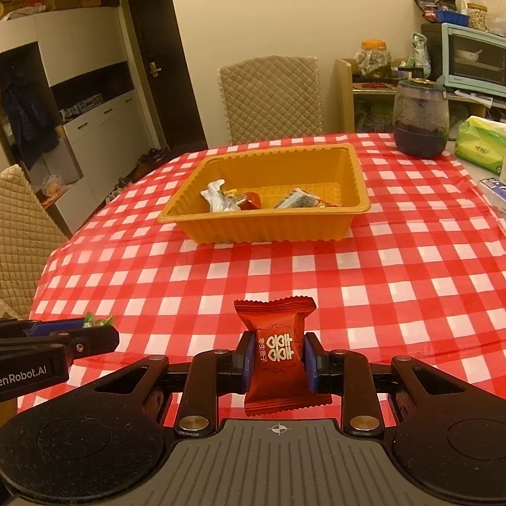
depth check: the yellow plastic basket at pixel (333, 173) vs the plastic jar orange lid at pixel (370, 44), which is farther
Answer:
the plastic jar orange lid
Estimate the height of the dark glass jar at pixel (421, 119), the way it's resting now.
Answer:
approx. 15.4 cm
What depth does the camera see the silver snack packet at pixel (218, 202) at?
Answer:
approx. 41.5 cm
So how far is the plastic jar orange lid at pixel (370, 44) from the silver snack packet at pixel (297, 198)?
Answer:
approx. 107.2 cm
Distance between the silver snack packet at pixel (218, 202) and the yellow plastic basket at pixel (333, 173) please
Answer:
approx. 20.6 cm
